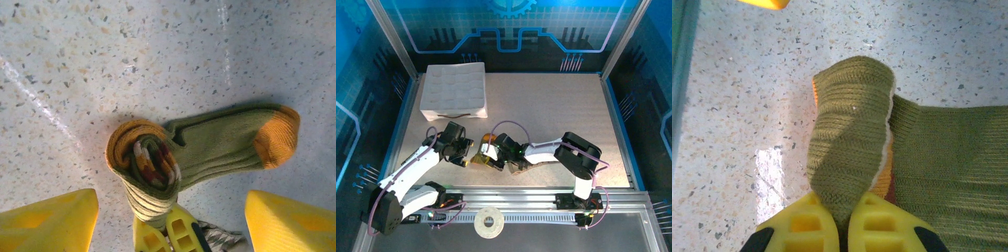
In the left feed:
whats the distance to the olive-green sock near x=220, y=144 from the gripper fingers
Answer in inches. The olive-green sock near x=220, y=144 is 4.2 in away.
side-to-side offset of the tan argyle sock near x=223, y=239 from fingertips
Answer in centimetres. Something like 8.8 cm to the right.
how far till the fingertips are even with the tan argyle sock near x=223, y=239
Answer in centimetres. Around 14.8 cm to go.
